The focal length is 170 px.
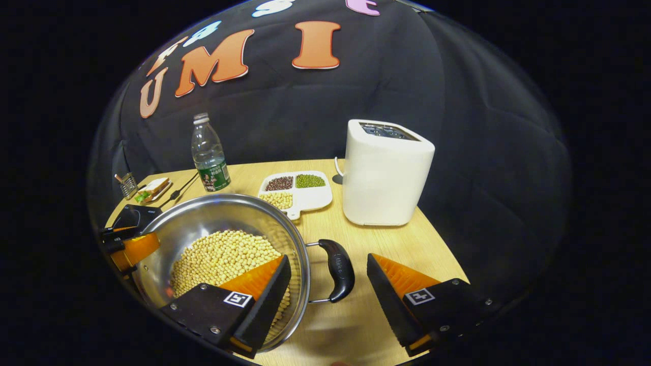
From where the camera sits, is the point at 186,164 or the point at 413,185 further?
the point at 186,164

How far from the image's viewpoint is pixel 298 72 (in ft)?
1.314

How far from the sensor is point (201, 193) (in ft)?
1.121

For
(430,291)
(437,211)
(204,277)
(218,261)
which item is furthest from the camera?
(437,211)

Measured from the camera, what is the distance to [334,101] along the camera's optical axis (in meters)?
0.474

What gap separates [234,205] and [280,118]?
0.409 m

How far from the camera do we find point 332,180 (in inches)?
15.49

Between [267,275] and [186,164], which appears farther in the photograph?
[186,164]

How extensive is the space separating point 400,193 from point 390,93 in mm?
474

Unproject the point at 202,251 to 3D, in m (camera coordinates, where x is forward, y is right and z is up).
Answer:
(0.173, -0.184, -0.110)

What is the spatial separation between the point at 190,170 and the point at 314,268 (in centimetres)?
62.6

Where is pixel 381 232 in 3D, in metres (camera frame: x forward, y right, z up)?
(0.242, 0.090, -0.083)

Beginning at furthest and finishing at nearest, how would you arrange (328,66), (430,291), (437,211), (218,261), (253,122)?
(437,211) → (253,122) → (328,66) → (218,261) → (430,291)

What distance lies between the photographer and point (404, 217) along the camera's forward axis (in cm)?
23.0

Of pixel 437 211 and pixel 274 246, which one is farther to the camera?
pixel 437 211

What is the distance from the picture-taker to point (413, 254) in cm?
19.6

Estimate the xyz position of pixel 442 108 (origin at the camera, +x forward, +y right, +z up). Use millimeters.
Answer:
(434, 456, 346)

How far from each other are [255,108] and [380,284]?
0.598 m

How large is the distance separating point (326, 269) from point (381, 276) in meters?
0.107

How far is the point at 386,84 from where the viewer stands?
43.1 cm

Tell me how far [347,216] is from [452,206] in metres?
0.507

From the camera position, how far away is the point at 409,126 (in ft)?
1.676

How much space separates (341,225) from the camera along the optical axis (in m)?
0.260
